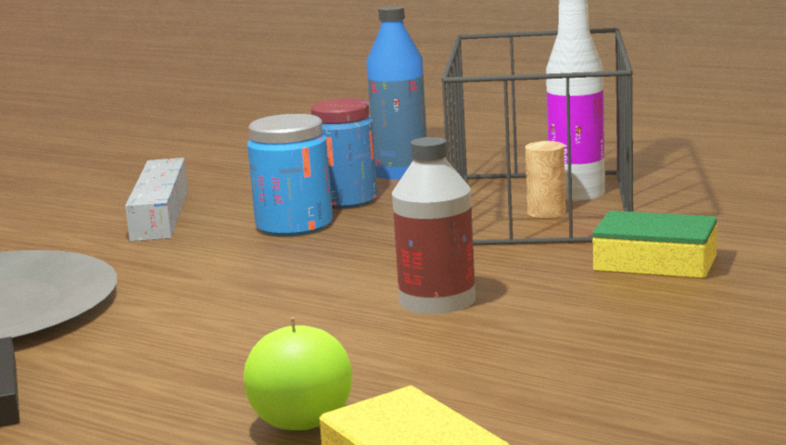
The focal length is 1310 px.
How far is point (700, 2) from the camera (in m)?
2.655
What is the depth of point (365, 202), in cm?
143.5
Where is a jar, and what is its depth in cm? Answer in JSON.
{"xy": [289, 174], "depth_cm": 132.7}
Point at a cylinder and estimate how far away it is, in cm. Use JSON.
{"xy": [545, 179], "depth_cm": 134.5}
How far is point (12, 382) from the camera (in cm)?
97.6
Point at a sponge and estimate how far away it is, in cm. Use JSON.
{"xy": [655, 244], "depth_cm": 116.6}
